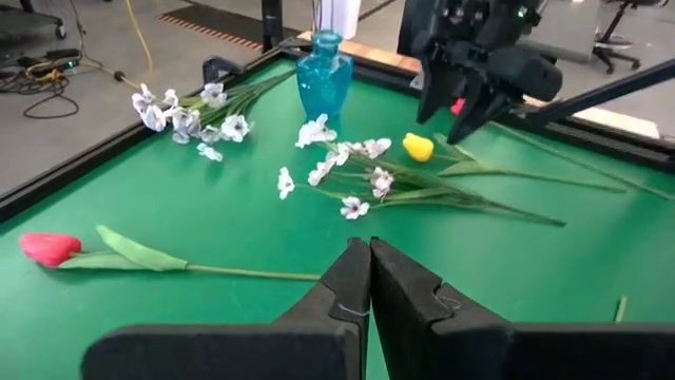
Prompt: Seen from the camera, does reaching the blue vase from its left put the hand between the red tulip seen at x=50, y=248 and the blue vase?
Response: Yes

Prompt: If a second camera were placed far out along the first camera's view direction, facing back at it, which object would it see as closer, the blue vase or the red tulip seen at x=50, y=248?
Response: The blue vase

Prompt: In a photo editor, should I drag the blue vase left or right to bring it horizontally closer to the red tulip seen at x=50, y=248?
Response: Left

